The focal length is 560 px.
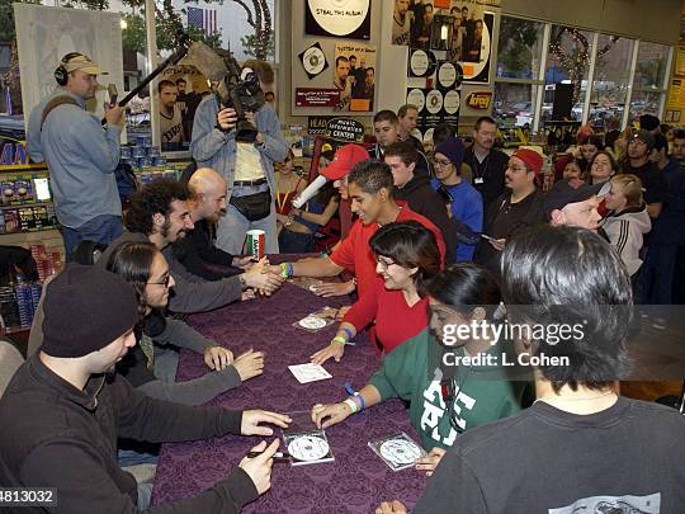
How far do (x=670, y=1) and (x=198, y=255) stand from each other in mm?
12344

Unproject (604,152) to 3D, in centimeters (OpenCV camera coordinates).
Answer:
(234, -93, 492)

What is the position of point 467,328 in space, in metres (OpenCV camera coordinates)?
(0.41, 0.23, 1.82)

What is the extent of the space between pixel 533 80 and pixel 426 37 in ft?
9.98

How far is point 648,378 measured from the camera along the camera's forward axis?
4.34 meters

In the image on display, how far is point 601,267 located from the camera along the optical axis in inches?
39.1

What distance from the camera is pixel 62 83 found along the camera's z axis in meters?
4.08

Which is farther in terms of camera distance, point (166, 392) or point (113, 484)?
point (166, 392)

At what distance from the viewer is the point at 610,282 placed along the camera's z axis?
0.99 m

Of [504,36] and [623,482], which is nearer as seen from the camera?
[623,482]

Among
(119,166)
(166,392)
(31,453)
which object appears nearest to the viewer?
(31,453)

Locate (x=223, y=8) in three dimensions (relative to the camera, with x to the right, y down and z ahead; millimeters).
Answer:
(-1255, -2634, 5959)

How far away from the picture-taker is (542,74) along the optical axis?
9.63 m

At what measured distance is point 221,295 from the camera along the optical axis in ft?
9.76

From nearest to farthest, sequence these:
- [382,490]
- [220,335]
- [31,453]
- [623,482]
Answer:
1. [623,482]
2. [31,453]
3. [382,490]
4. [220,335]

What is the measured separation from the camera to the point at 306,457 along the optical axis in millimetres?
1774

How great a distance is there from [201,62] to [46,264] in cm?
223

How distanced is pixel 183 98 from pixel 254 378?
439 cm

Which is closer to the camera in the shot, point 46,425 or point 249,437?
point 46,425

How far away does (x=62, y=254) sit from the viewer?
5043 mm

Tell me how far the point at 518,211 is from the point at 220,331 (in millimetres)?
2395

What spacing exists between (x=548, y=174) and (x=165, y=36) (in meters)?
5.10

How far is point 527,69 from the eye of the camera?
9510mm
